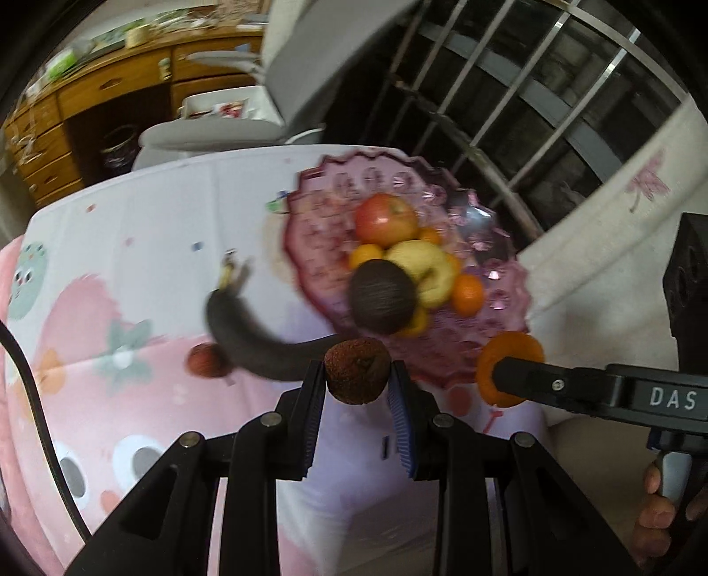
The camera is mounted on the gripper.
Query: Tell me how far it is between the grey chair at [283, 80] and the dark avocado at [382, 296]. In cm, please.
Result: about 65.7 centimeters
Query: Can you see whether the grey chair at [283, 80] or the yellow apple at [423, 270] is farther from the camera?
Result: the grey chair
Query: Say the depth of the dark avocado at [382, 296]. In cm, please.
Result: about 18.8 centimeters
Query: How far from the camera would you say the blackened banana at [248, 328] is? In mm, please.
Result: about 212 millimeters
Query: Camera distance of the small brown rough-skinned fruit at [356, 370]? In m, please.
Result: about 0.110 meters
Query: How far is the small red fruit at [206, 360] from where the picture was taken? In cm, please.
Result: about 18.5 centimeters
